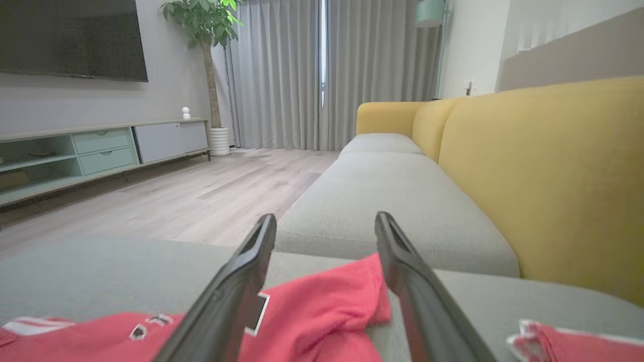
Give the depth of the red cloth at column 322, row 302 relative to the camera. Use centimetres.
27.6 cm
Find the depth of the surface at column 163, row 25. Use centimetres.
253.8 cm
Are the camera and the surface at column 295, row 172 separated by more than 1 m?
yes
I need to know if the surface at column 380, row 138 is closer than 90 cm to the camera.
no
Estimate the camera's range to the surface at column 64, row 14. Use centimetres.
163.3 cm
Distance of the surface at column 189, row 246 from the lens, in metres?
0.454 m
